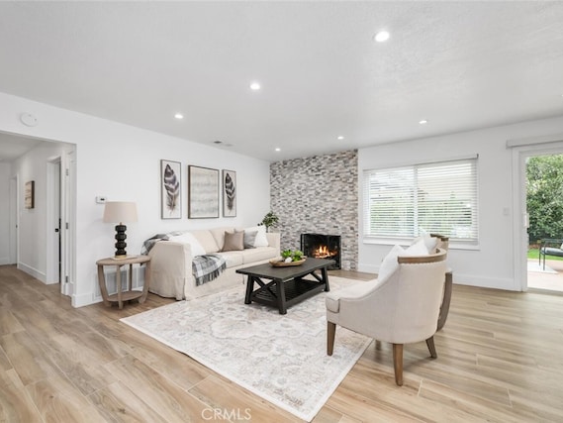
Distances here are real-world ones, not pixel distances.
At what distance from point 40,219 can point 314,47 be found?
17.9 feet

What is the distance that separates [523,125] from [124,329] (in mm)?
5857

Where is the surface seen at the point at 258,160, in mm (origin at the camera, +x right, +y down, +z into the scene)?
(-552, -1234, 6517)

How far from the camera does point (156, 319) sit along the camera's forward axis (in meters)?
2.95

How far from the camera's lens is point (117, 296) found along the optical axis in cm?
340

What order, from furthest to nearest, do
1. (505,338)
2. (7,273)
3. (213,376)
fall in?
1. (7,273)
2. (505,338)
3. (213,376)

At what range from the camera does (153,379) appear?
1.89m

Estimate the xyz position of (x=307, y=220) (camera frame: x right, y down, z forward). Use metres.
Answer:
(0.60, 0.20, 6.16)

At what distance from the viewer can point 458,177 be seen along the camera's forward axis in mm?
4486

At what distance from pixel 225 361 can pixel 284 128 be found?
3.21 meters

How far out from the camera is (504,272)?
4088mm

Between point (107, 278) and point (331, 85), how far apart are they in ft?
12.5

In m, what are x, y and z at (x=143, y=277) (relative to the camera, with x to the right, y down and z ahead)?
(-2.02, 0.98, 3.95)

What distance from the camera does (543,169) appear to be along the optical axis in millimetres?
4580

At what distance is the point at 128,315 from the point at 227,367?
5.64 feet

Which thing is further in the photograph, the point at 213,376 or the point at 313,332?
the point at 313,332

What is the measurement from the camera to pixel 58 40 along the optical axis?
2010mm

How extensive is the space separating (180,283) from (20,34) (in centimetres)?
281

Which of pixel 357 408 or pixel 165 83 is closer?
pixel 357 408

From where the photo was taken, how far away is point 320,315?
3.04 meters

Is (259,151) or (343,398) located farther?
(259,151)

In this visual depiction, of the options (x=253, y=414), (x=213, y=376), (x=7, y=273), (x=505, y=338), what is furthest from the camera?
(x=7, y=273)

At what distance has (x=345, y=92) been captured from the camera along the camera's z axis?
2.89m
